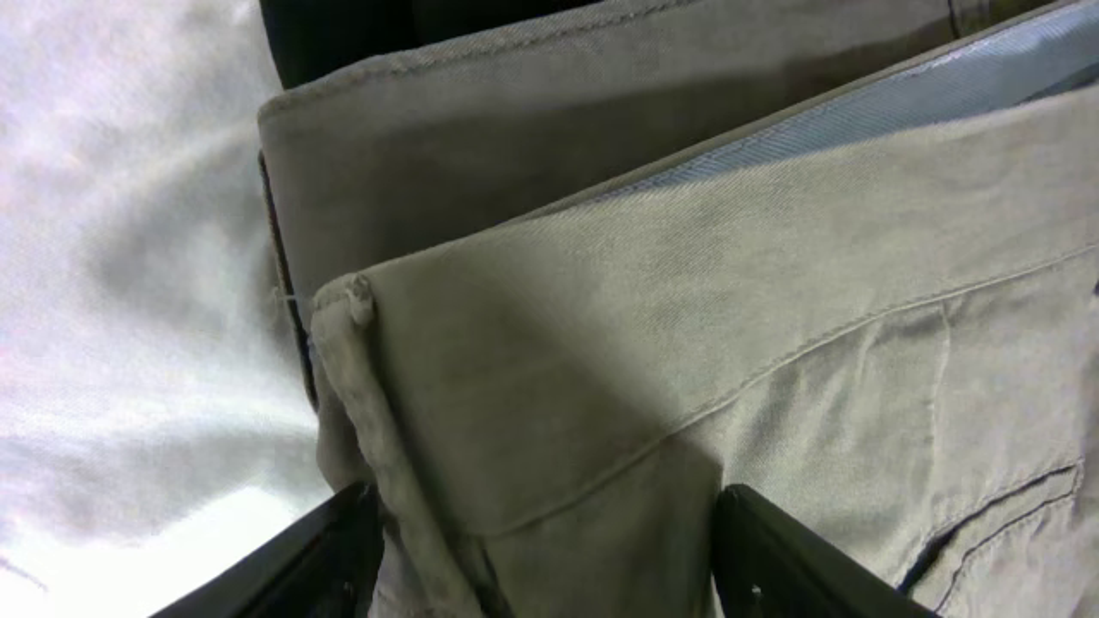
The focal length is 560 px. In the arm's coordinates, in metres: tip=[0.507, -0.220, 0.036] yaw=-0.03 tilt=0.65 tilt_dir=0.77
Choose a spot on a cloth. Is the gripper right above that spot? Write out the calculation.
Cloth: pixel (799, 327)
Spot straight below the gripper: (543, 511)
Error right in the image ≈ 0.044 m
Error up in the image ≈ 0.031 m
Image right, in the arm's axes = (cos(yaw), sin(yaw)) = (cos(-0.03), sin(-0.03)) = (1.000, -0.030)
Image up, in the arm's axes = (-sin(yaw), cos(yaw)) = (0.030, 1.000)
Move = error right × image right + error up × image up = 0.044 × (1.000, -0.030) + 0.031 × (0.030, 1.000) = (0.045, 0.030) m
Goal = tip + move = (0.507, -0.220) + (0.045, 0.030) = (0.552, -0.190) m
Length of the move = √(0.045² + 0.030²) = 0.054 m
Lined up (within 0.02 m)? 0.054 ≥ 0.02, so no
